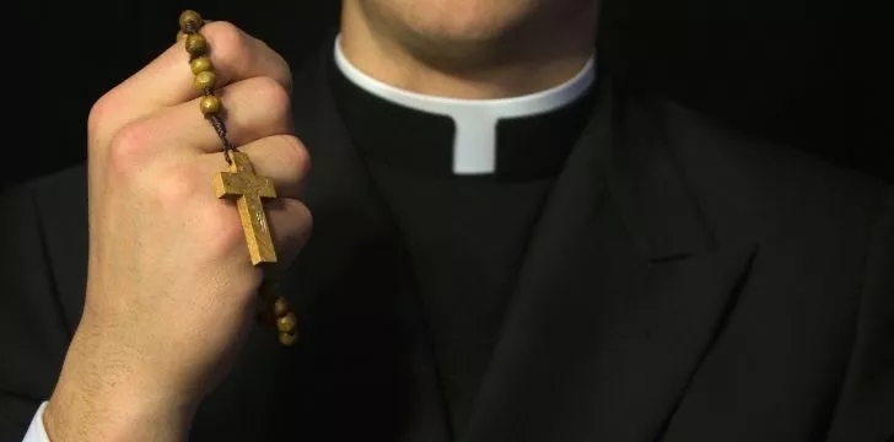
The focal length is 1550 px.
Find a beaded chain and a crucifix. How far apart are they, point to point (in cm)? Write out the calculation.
Beaded chain: at (229, 150), depth ≈ 60.9 cm
Crucifix: at (249, 204), depth ≈ 58.9 cm
Gap across the image ≈ 2.4 cm
Depth gap = 60.9 − 58.9 = 2.0 cm
Total distance = √(gap across the image² + depth gap²) = √(2.4² + 2.0²) = 3.1 cm
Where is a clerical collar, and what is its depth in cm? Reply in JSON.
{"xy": [463, 125], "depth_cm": 72.2}
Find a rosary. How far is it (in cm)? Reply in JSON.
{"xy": [238, 179], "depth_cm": 59.1}
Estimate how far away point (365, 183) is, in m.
0.722
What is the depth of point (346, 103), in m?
0.739
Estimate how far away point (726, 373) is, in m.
0.704
